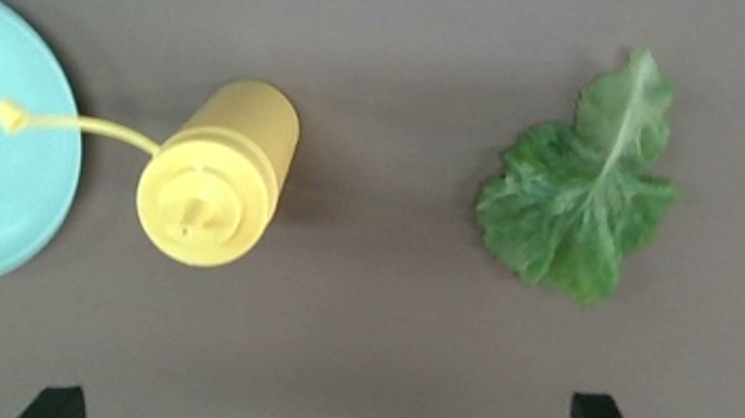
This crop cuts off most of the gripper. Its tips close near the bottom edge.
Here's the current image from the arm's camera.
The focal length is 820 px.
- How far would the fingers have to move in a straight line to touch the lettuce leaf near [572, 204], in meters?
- That's about 0.387 m.
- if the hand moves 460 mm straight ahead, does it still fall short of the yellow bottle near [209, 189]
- No
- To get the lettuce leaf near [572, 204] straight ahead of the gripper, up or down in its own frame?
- It's down.
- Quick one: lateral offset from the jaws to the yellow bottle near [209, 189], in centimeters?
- Roughly 7.0 cm to the left.
